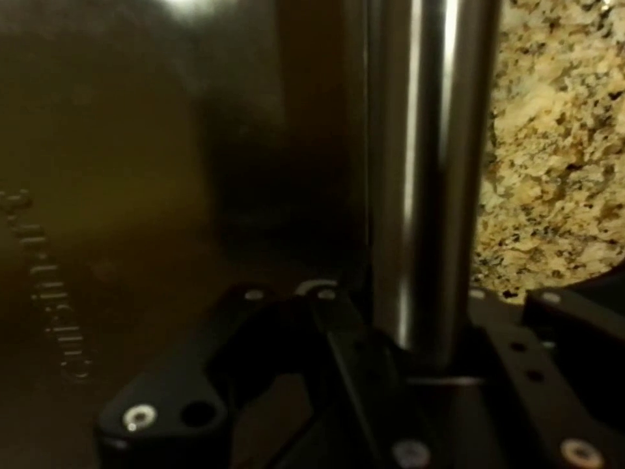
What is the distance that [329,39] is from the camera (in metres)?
0.12

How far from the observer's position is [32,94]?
0.414 feet

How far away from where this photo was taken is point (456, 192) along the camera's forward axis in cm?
9.1

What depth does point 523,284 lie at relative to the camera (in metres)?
0.33

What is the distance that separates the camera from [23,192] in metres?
0.14

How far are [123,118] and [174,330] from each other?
7.7 cm

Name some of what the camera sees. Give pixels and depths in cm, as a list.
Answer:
- steel handle (433, 162): 8.8 cm
- lid (89, 129): 13.1 cm

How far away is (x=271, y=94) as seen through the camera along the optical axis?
13.0cm

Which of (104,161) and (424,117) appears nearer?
(424,117)

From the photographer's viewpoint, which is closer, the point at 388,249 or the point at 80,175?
the point at 388,249

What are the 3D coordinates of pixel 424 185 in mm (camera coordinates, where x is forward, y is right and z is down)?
(90, 21, -9)

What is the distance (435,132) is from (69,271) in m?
0.13

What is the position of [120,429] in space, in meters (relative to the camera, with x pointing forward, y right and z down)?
(0.080, -0.033, 0.033)

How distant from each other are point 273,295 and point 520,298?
0.27 meters

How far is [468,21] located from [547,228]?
269 mm

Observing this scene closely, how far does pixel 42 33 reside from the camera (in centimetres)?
11.9

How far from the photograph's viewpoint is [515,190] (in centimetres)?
30.0

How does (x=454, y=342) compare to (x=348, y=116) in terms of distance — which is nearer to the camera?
(x=454, y=342)
